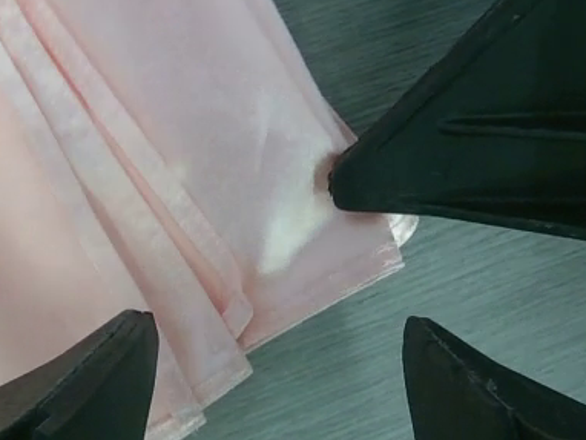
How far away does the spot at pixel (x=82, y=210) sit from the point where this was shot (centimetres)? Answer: Close to 18.8 cm.
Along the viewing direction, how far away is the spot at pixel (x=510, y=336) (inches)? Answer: About 9.0 in from the camera.
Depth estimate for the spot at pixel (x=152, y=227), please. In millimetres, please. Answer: It's about 192 mm away.
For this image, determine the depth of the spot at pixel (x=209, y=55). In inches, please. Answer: I'd say 7.8 in.
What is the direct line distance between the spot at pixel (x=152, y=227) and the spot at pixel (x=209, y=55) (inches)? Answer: My estimate is 2.3 in.
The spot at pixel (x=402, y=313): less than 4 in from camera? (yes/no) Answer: no
